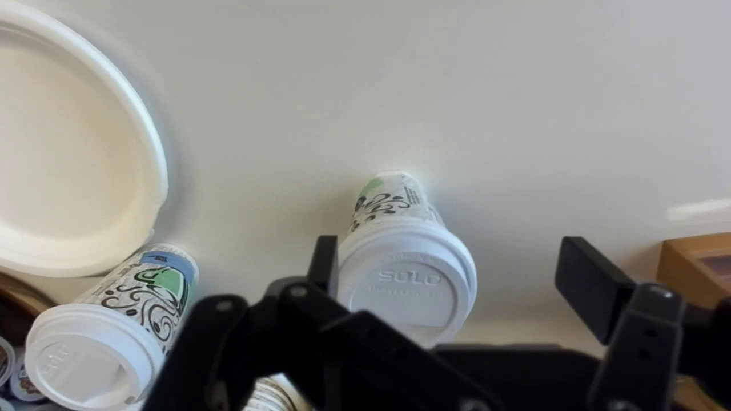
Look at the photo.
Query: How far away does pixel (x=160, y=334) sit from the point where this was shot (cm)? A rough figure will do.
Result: 30 cm
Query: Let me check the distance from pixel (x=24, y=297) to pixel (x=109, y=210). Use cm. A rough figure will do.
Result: 13 cm
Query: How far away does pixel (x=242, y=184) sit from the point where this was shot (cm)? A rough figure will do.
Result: 36 cm
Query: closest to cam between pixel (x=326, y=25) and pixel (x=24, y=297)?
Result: Pixel (x=326, y=25)
